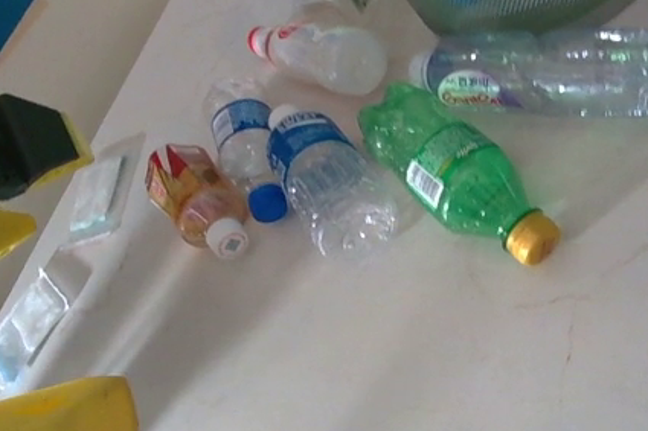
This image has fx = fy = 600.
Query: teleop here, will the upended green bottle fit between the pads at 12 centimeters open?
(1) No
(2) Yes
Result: (2)
